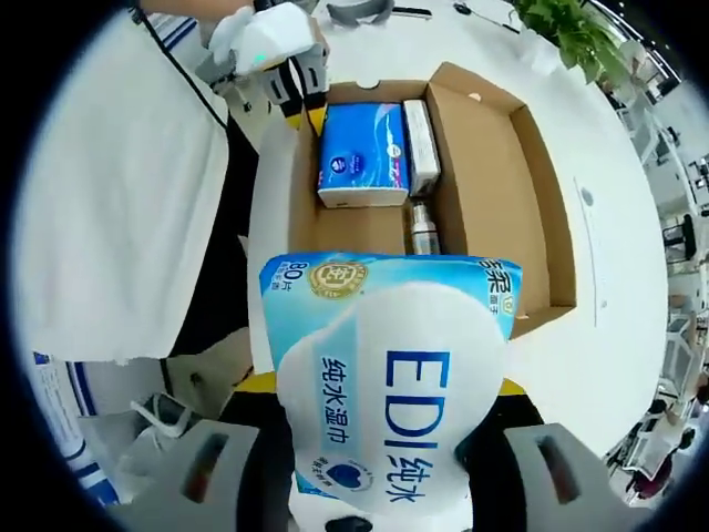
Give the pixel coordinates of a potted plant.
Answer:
(565, 33)

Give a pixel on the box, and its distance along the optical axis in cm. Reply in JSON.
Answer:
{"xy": [493, 176], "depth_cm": 21.9}

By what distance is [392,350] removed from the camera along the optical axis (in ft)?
0.204

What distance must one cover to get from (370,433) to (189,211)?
9.13 inches

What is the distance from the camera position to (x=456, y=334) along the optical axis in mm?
60

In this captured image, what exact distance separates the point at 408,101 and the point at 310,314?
29.0cm

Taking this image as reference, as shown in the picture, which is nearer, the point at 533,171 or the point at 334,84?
the point at 334,84

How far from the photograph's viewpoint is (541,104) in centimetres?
32.7

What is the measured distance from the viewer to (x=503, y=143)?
0.238m

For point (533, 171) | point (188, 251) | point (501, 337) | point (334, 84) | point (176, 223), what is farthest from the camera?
point (533, 171)

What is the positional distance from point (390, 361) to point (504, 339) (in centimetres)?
3.5

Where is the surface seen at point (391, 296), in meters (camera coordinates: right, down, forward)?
(0.005, 0.007, 0.065)

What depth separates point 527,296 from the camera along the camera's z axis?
218 mm

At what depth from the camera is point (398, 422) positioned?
6.0 cm

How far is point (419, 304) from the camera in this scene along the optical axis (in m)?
0.063

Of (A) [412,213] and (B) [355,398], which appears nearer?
(B) [355,398]

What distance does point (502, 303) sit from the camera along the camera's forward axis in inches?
2.48

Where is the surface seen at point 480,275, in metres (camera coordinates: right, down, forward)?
(0.033, 0.001, 0.066)

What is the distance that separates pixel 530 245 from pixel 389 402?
0.837 feet
